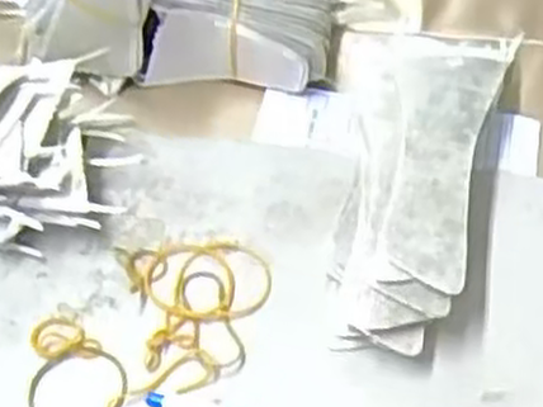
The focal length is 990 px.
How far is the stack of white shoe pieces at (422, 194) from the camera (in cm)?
49.8
